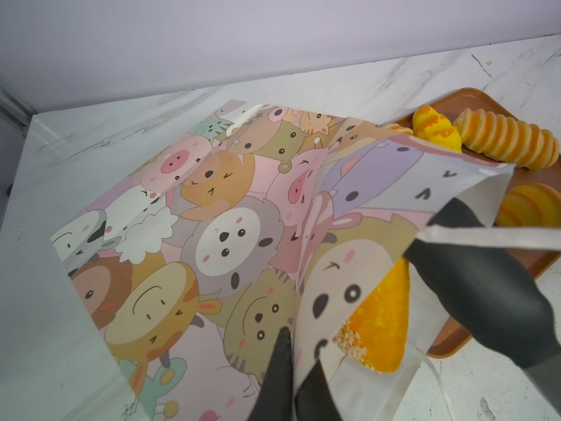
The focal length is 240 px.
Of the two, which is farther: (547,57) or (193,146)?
(547,57)

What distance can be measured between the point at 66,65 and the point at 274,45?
1.101 feet

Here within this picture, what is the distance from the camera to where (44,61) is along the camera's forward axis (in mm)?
386

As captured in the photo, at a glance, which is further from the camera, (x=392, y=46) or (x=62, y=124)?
(x=392, y=46)

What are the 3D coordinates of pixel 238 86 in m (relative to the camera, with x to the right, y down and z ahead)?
(-0.074, -0.212, 0.436)

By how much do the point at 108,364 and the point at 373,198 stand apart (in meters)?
0.32

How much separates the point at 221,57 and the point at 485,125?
444 millimetres

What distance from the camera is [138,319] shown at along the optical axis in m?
0.26

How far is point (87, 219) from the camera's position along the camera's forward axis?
1.084 feet

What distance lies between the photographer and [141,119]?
40.6 cm

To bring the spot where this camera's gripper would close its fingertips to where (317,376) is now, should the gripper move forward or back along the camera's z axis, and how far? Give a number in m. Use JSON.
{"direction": "back", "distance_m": 0.026}

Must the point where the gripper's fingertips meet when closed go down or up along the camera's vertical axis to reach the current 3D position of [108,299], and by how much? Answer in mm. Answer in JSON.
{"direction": "down", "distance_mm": 44}

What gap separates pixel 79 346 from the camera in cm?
27.2

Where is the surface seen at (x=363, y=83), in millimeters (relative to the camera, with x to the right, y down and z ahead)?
(159, -225, 435)

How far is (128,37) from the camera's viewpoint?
0.38m

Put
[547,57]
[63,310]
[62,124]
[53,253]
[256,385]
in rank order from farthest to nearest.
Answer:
[547,57] > [62,124] > [53,253] > [63,310] > [256,385]

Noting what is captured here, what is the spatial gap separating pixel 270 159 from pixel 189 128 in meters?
0.18

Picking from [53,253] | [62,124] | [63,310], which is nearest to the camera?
[63,310]

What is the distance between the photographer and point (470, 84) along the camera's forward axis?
43.2cm

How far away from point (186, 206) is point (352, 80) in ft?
1.20

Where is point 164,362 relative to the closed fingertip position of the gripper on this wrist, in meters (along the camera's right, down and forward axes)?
(-0.117, 0.089, 0.146)

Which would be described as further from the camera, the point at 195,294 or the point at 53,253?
the point at 53,253

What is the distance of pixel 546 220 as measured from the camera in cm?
26.9

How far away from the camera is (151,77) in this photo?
435 millimetres

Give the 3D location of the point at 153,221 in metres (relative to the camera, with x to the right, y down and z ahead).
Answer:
(-0.159, 0.013, 0.310)

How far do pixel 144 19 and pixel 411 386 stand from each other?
0.57 metres

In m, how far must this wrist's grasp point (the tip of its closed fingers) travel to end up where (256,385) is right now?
0.15
